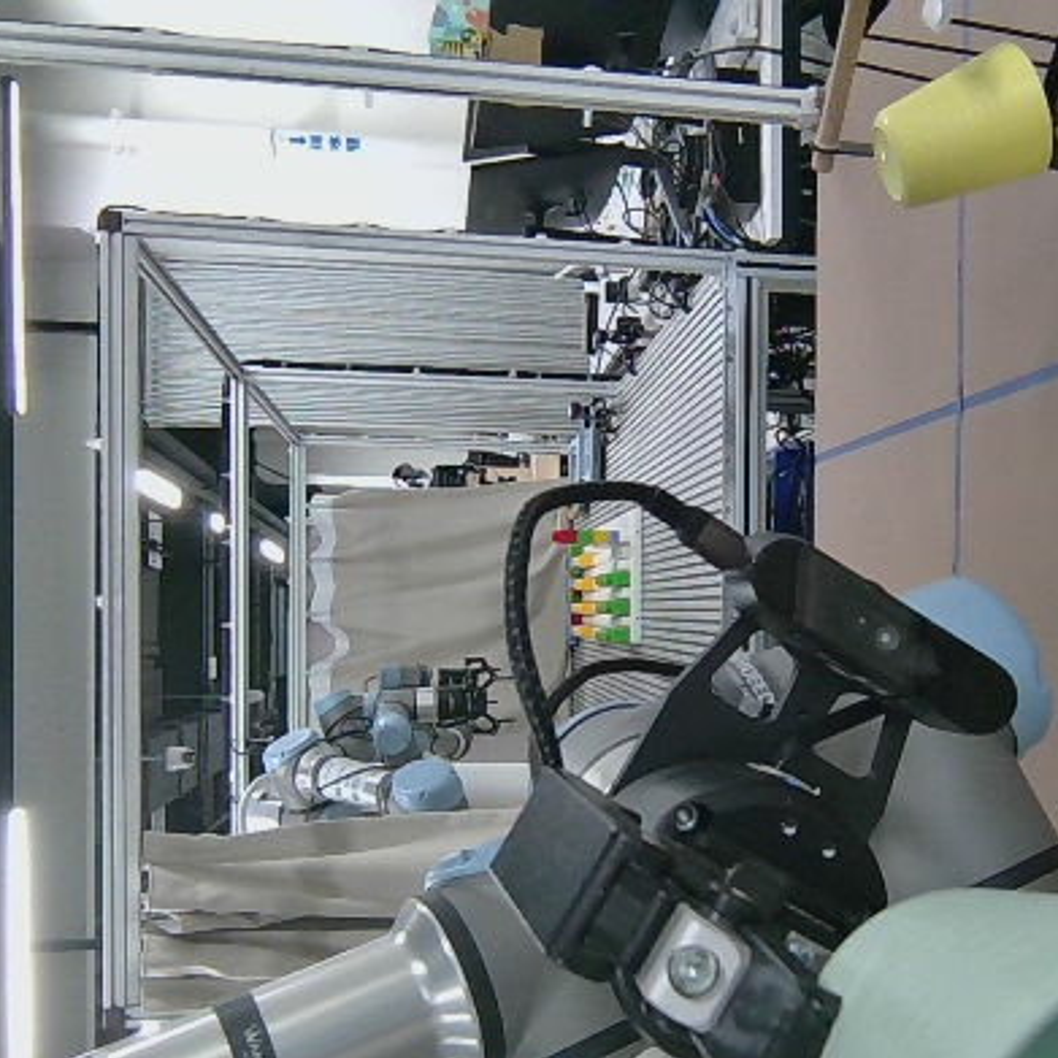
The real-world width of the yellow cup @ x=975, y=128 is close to 6.6 cm.
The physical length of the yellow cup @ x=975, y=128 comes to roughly 9.5 cm.
